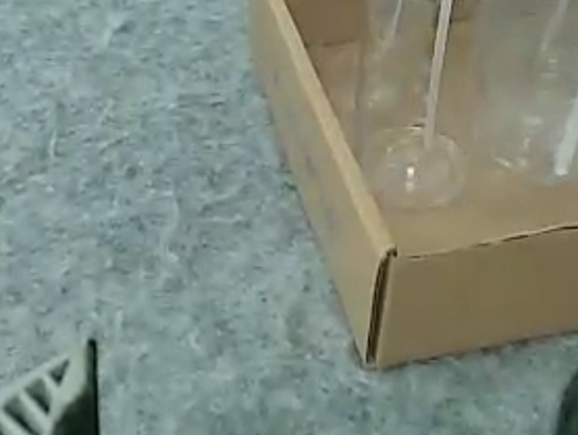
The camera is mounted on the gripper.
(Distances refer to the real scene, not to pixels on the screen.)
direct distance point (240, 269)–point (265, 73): 94 millimetres
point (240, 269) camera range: 319 millimetres
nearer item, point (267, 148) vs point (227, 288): point (227, 288)
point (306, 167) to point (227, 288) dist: 50 millimetres
